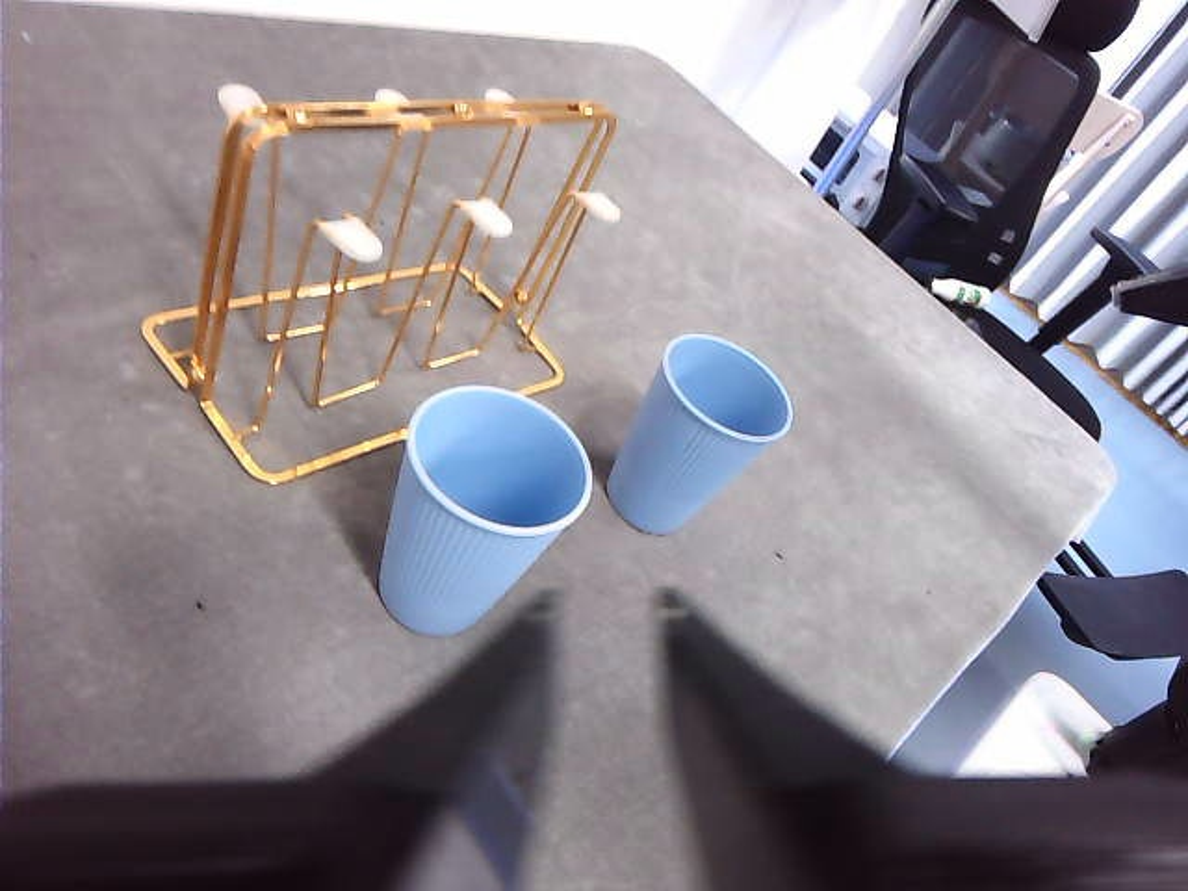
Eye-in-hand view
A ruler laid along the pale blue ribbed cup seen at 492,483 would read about 117 mm.
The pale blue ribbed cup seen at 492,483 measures 76 mm across.
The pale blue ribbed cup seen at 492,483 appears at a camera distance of 419 mm.
